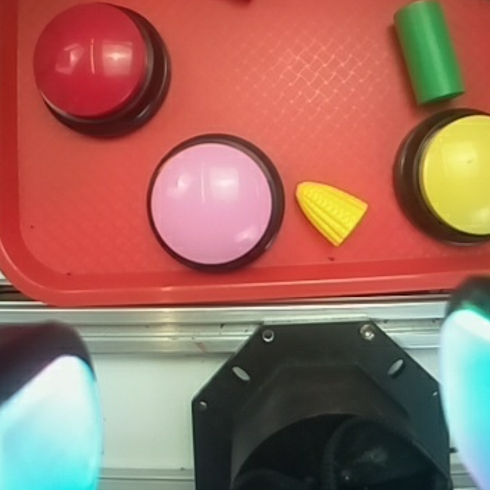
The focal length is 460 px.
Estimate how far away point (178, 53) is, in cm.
30.4
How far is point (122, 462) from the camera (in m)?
0.28
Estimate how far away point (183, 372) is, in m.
0.29
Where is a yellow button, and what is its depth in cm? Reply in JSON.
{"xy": [476, 175], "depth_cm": 26.2}
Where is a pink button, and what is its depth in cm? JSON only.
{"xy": [213, 204], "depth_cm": 26.3}
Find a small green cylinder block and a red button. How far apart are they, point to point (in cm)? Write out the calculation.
Small green cylinder block: pixel (426, 52), depth ≈ 27.6 cm
Red button: pixel (97, 65), depth ≈ 27.1 cm
Difference in the image plane ≈ 19.8 cm
Depth difference = 27.6 − 27.1 = 0.5 cm
Straight-line distance = √(difference in the image plane² + depth difference²) = √(19.8² + 0.5²) = 19.8 cm
